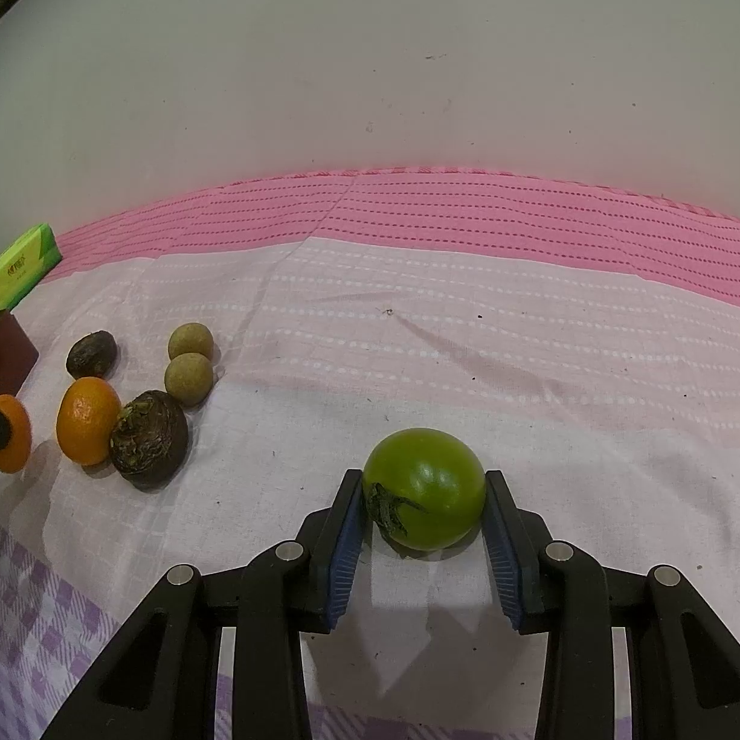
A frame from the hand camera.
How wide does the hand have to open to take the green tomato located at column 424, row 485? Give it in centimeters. 3
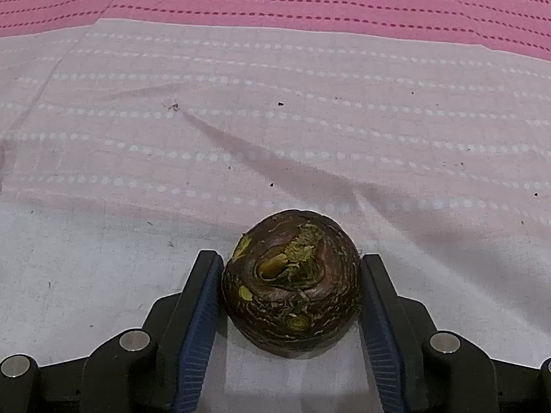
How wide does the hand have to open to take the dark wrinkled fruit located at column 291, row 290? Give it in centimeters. 4
